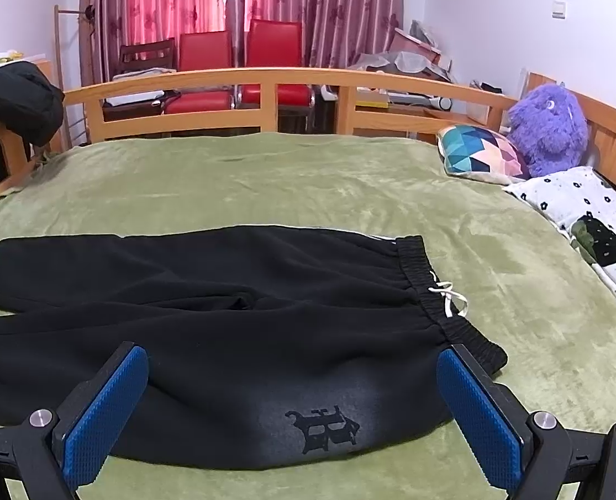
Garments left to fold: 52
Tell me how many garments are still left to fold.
There are 52 garments left to fold.
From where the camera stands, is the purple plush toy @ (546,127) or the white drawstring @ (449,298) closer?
the white drawstring
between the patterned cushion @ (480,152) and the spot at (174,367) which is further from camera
the patterned cushion @ (480,152)
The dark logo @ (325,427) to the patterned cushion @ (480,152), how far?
100.4 cm
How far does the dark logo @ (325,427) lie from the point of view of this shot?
31.6 cm
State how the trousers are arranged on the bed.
Laid out flat
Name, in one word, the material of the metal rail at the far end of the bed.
Wood
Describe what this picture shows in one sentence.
A pair of black trousers lies on a bed with a green cover, between two blue-padded gripper fingers, with cushions, a purple plush toy and red chairs further back.
